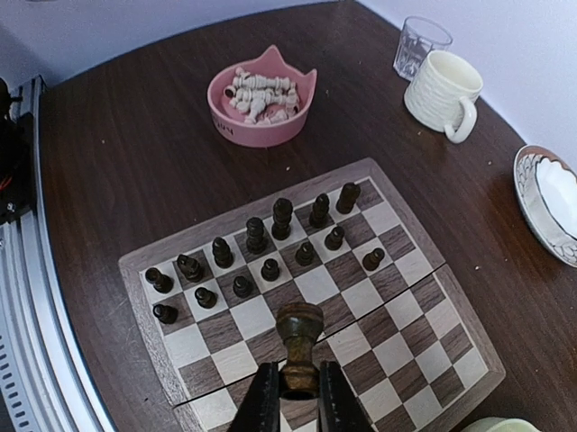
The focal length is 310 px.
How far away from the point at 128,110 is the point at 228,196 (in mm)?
210

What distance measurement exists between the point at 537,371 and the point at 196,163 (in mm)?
486

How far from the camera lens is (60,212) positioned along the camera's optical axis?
11.37 inches

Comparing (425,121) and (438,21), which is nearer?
(425,121)

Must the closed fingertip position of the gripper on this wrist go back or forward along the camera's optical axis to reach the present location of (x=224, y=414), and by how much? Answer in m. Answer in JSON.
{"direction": "forward", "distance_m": 0.110}

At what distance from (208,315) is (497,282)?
0.32 m

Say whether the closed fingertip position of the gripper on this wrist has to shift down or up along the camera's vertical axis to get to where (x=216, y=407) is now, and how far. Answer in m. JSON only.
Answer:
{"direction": "down", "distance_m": 0.099}

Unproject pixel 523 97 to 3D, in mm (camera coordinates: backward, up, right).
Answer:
(-415, 209, 415)

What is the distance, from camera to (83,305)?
0.813ft

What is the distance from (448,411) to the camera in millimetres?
214

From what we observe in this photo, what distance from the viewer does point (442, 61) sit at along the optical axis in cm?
37.4

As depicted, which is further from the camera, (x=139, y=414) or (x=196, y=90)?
(x=196, y=90)

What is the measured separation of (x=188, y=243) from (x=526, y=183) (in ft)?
1.40

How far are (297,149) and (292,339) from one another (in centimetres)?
29.0

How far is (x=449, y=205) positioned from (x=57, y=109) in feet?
1.93

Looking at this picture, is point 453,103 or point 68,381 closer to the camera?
point 68,381

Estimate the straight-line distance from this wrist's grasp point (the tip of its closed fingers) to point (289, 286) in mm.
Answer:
166

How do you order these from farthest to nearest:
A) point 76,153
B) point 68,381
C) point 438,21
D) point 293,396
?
1. point 438,21
2. point 76,153
3. point 68,381
4. point 293,396

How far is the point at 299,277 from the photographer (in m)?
0.26

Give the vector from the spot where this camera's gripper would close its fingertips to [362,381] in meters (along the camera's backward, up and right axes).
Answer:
(-0.133, -0.086, 0.057)

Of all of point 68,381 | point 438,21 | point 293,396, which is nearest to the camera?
point 293,396

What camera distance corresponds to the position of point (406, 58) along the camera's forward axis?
433mm

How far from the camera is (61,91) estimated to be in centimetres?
38.3

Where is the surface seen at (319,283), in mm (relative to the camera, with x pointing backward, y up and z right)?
(-261, -62, 23)

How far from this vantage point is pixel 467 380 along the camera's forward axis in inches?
8.97

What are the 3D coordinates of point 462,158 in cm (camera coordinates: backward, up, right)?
(-38.7, 7.8, 24.1)

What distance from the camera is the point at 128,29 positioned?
0.43 metres
